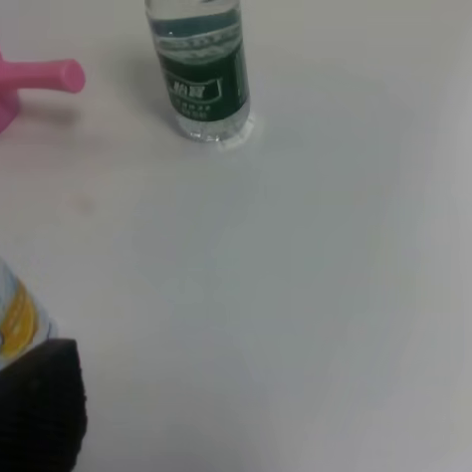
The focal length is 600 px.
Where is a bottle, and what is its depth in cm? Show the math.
Pixel: (196, 28)
Edge pixels: (162, 69), (244, 61)
Apparent size = √((244 - 162)² + (69 - 61)²) = 82 px
Real size ≈ 5.7 cm
Depth = focal length · real size / apparent size = 600 · 5.7 / 82 = 41.7 cm
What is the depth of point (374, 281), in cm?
39.6
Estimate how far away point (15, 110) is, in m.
0.480
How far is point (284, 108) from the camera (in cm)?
48.8
